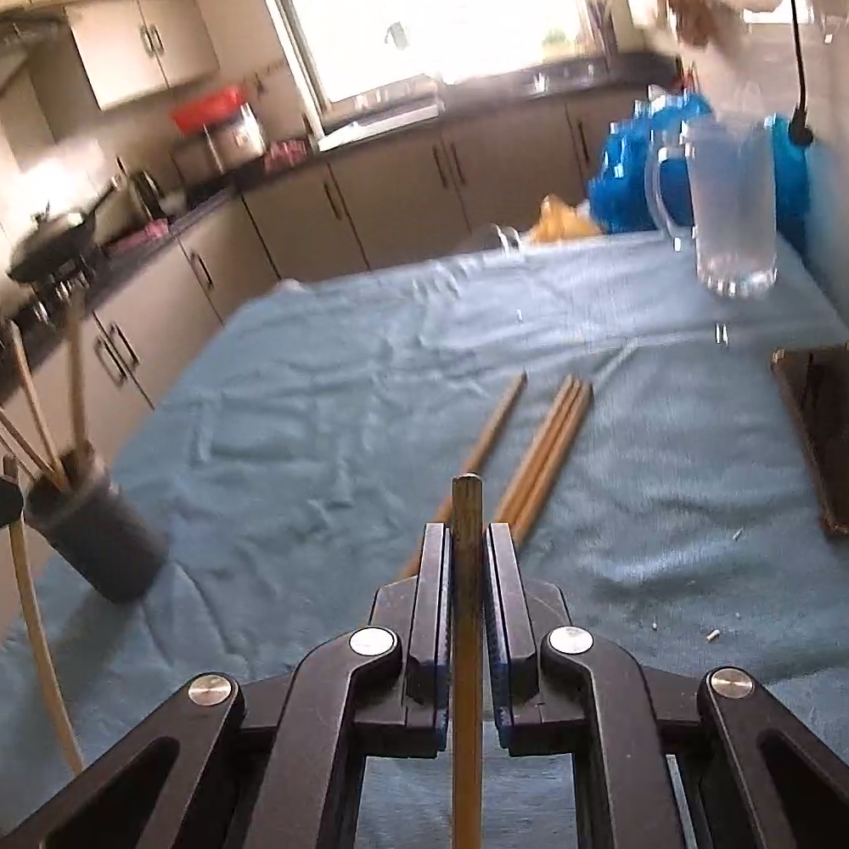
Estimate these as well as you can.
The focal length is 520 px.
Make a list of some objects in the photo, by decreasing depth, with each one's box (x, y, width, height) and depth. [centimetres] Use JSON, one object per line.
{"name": "red plastic basin", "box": [171, 85, 77, 50], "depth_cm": 166.6}
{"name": "metal cooking pot", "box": [172, 104, 95, 83], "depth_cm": 145.3}
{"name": "metal cooking pot", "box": [8, 181, 111, 104], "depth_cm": 104.9}
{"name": "yellow plastic bag", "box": [528, 195, 73, 49], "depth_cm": 86.2}
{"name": "blue plastic bag", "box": [588, 92, 222, 168], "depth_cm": 73.2}
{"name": "clear plastic pitcher", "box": [648, 115, 129, 182], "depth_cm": 35.7}
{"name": "gray cup", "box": [24, 450, 143, 154], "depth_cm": 29.1}

